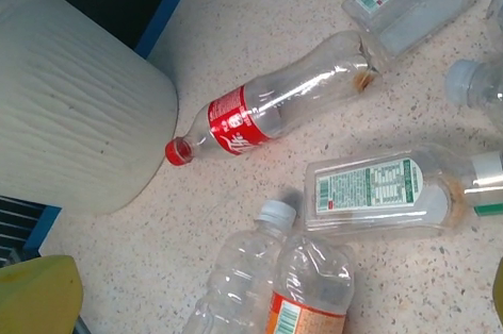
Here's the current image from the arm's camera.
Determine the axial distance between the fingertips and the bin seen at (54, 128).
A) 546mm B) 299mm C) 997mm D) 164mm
B
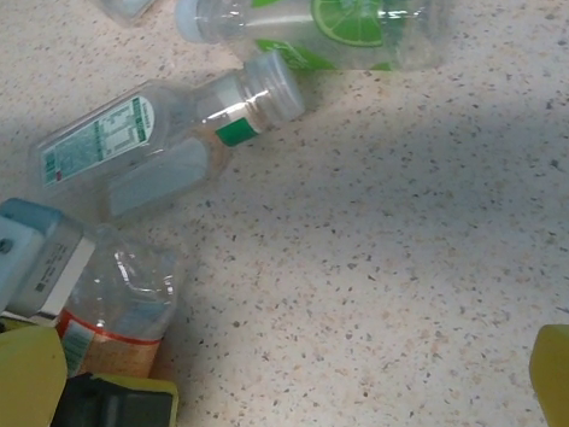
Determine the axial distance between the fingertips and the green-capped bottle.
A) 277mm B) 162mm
B
